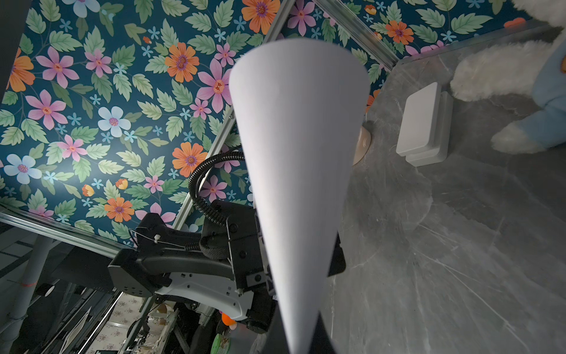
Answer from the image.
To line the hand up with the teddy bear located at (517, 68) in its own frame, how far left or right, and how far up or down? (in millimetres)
Move the gripper 303 millimetres to the right and 86 millimetres up.
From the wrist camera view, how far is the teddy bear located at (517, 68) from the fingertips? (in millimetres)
Distance is 394 millimetres.
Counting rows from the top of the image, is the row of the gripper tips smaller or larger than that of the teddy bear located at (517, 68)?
The row number is larger for the gripper tips.
